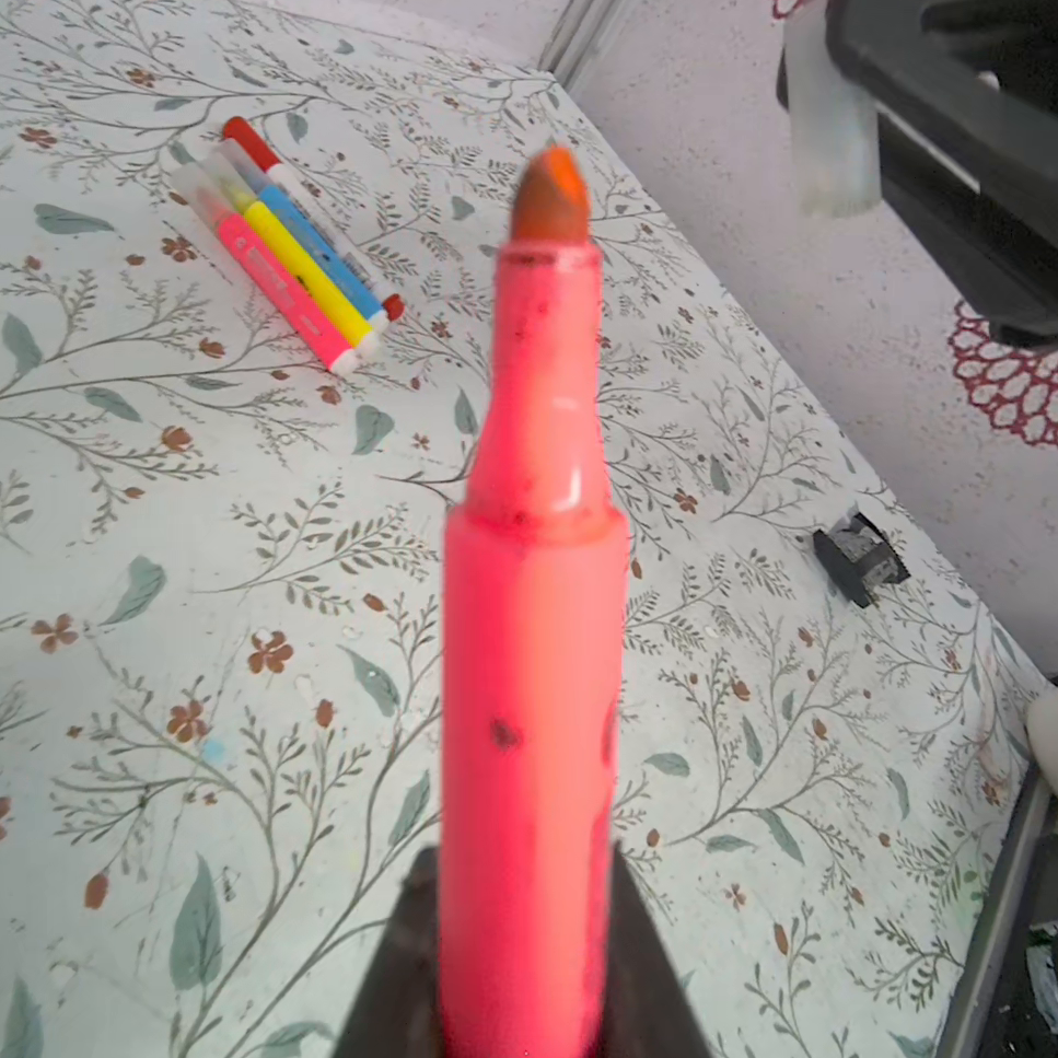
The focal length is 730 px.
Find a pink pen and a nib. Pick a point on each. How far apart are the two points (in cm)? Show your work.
Pink pen: at (188, 177), depth ≈ 38.1 cm
Nib: at (554, 190), depth ≈ 5.6 cm
Gap across the image ≈ 21.2 cm
Depth gap = 38.1 - 5.6 = 32.5 cm
Total distance = √(gap across the image² + depth gap²) = √(21.2² + 32.5²) = 38.8 cm
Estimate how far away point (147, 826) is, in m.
0.22
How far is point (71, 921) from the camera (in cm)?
20.2
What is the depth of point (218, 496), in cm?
29.8
